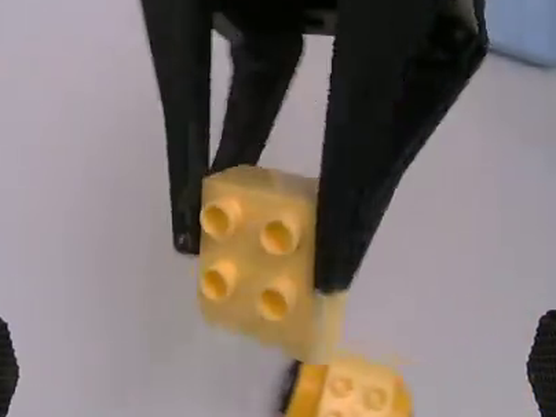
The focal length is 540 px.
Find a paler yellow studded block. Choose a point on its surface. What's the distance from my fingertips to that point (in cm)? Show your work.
Where the fingertips would meet: pixel (274, 344), depth: about 9.5 cm
Paler yellow studded block: pixel (258, 295), depth: about 11.9 cm
Forward = object depth - fingertip depth = 11.9 - 9.5 = 2.4 cm
Right of the fingertips: about -0.4 cm
Down from the fingertips: about -0.2 cm
Distance = sqrt(forward^2 + right^2 + down^2) = sqrt(2.4^2 + (-0.4)^2 + (-0.2)^2) = 2.4 cm
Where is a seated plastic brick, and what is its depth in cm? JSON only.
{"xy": [350, 412], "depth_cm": 23.9}
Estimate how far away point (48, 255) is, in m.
0.30
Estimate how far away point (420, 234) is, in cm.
35.0
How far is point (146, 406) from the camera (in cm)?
26.2
